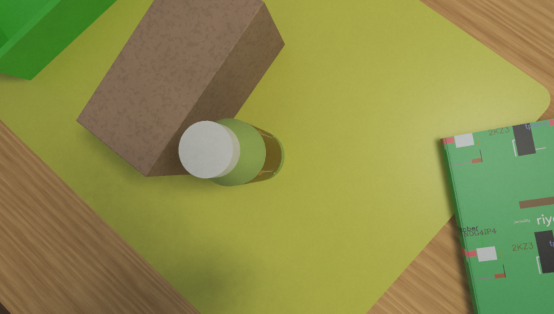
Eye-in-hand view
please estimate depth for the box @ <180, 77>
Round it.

24 cm

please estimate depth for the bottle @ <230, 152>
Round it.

19 cm

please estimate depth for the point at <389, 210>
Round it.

29 cm

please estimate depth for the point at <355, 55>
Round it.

30 cm

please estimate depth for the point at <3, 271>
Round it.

36 cm

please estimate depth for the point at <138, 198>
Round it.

33 cm

